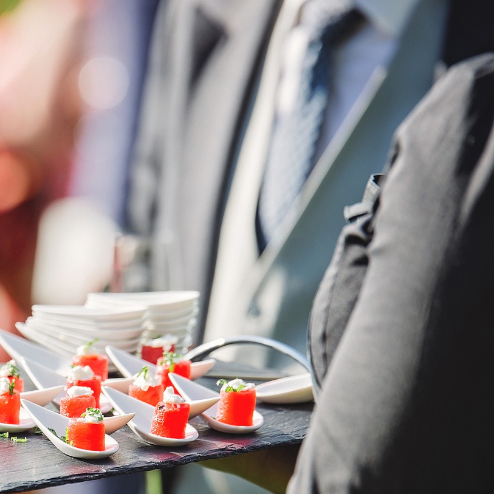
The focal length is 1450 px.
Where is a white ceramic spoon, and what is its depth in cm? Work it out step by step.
Pixel: (56, 399)
Opposite edges: (21, 367), (129, 421)
Size in pixels = sqrt((129 - 21)**2 + (421 - 367)**2) = 121 px
True size ~ 9.1 cm
Distance from the camera = focal length * true size / size in pixels = 1450 * 9.1 / 121 = 109.0 cm
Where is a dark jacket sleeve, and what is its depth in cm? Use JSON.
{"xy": [393, 392], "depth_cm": 84.8}
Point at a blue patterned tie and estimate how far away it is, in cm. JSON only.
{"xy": [305, 113], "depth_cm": 145.1}
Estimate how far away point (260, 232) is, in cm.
147.4
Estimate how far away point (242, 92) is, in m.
1.539
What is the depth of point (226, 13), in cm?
161.3
